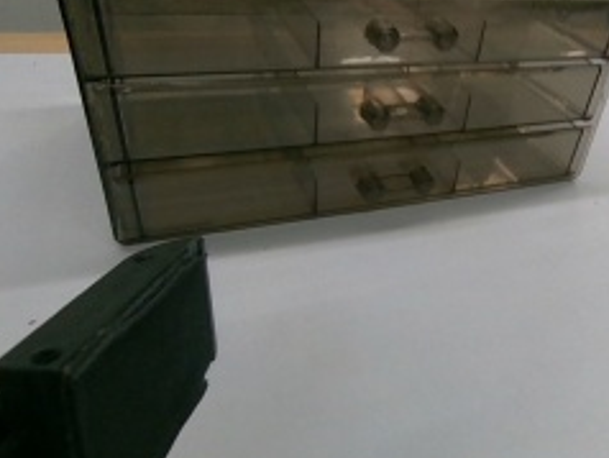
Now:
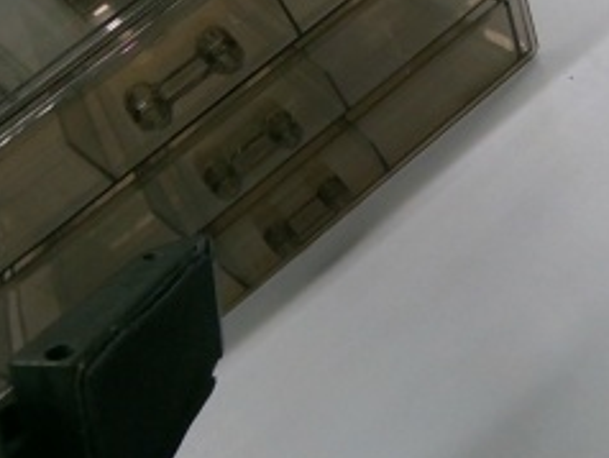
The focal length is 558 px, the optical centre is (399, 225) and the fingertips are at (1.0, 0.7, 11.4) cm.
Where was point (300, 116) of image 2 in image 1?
[440, 111]
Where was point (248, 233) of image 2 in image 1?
[341, 176]
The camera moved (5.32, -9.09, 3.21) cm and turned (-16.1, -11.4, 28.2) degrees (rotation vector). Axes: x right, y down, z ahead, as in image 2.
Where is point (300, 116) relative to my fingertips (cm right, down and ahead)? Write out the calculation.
In image 1: (440, 111)
Lens distortion: small
With the camera's turn undone = (440, 111) rotated by (16.1, 11.4, -28.2) degrees = (452, -103)
Shift in y = -103 - 116 = -219 px
Pixels from centre = -103 - 225 = -328 px
Depth = (focal length · move down - pixels from centre · move ahead) / shift = (558 · (-9.09) - (-328) · 3.21) / (-219) = (-5072.22 - (-1052.88)) / (-219) = -4019.34 / (-219) = 18.4 cm
Right of the camera = (x - centre x) · depth / focal length = (300 - 399) · 18.4 / 558 = -3.3 cm
Down from the camera = (y - centre y) · depth / focal length = (116 - 225) · 18.4 / 558 = -3.6 cm
Offset = (right, down, depth) - fingertips = (-3.3, -3.6, 18.4) - (1.0, 0.7, 11.4) = (-4.3, -4.3, 7.0) cm
Would the fingertips close on that exact spot? no
